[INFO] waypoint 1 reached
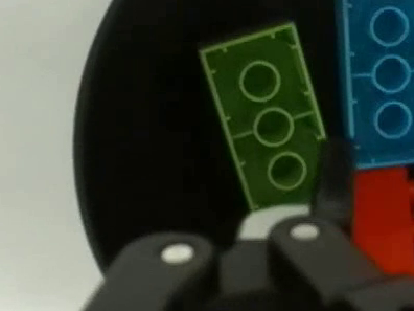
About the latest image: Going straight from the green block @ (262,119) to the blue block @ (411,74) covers 52 millimeters.
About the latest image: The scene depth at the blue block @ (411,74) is 249 millimeters.
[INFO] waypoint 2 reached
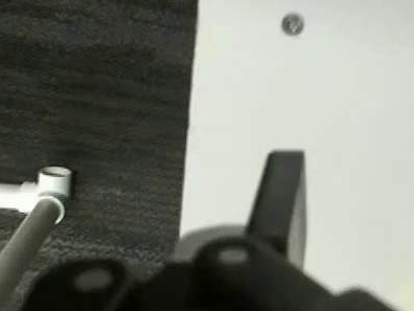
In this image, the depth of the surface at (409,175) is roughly 281 millimeters.
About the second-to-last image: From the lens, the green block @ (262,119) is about 256 millimeters away.
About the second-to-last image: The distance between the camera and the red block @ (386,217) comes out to 249 millimeters.
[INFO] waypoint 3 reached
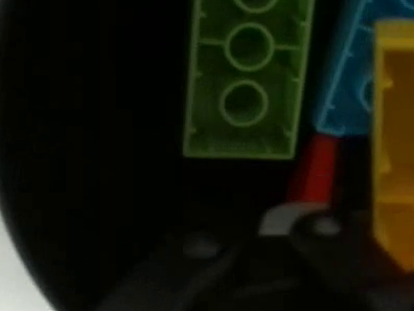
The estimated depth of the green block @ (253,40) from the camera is 211 millimeters.
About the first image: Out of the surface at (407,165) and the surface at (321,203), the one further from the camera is the surface at (407,165).
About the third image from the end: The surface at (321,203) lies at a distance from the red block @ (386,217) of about 126 millimeters.
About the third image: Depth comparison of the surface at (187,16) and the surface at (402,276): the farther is the surface at (187,16).
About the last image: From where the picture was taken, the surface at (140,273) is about 113 millimeters away.
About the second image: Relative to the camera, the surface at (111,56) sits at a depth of 1075 millimeters.
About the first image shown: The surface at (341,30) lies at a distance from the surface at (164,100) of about 62 millimeters.
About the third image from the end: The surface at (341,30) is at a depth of 250 millimeters.
